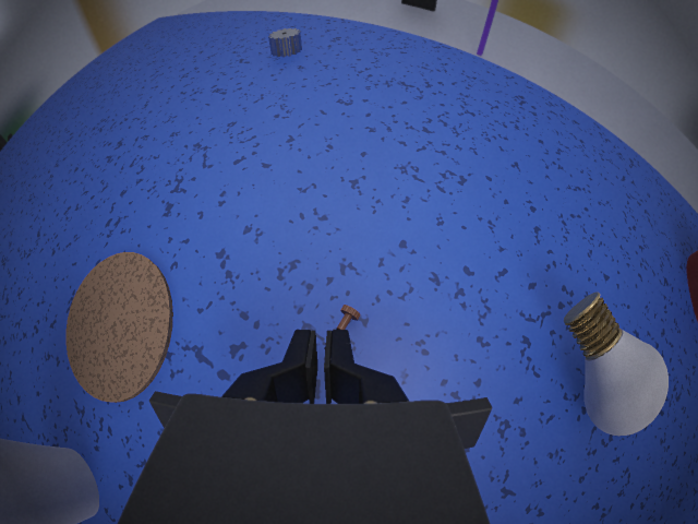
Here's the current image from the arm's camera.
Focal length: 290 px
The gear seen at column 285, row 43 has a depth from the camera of 25cm.
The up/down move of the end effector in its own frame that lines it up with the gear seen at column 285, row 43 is 22cm up.
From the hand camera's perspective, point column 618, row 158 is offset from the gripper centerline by 12cm up.
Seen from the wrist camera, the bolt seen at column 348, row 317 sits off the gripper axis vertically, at 1cm up.
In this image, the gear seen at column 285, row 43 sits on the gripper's left.
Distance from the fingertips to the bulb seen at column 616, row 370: 14cm.
